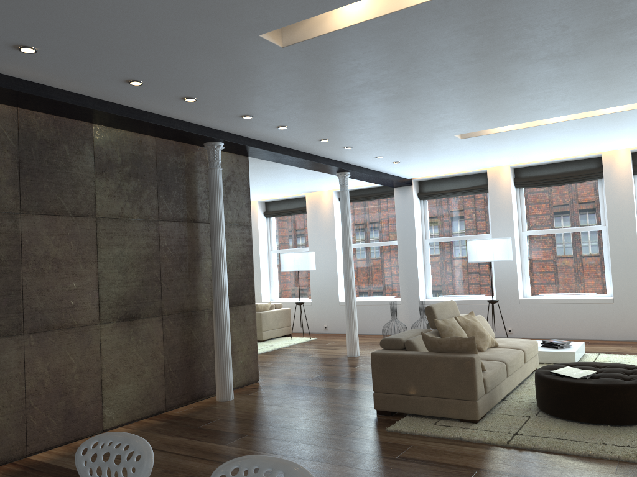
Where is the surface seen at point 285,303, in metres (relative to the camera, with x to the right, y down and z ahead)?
(-0.74, 1.44, 12.24)

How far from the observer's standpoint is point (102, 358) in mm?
5153

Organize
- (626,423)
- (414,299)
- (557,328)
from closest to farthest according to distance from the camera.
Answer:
(626,423), (557,328), (414,299)

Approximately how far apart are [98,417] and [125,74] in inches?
121

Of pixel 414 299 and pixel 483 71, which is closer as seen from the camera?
pixel 483 71

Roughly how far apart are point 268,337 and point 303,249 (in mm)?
2379

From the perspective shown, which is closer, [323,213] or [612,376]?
[612,376]

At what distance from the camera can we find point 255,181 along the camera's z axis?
976 centimetres

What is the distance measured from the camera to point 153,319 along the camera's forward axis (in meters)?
5.69

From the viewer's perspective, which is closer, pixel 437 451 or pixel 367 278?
pixel 437 451

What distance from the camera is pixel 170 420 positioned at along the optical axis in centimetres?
540

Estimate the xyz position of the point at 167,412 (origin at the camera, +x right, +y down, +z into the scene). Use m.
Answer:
(-1.57, 1.81, 5.72)

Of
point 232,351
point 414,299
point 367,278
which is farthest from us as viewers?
point 367,278

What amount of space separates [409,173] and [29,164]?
6.59 m

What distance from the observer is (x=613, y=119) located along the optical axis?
6.59 meters

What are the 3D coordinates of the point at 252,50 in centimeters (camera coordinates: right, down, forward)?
(-47, -134, 394)

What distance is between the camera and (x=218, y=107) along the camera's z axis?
5.27m

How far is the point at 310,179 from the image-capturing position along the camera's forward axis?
9.94 metres

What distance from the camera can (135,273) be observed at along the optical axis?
5.54 meters

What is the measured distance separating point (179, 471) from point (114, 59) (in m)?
3.02

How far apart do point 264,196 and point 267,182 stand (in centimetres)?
189

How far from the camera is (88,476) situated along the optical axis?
209 centimetres

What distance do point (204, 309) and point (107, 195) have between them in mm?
1738
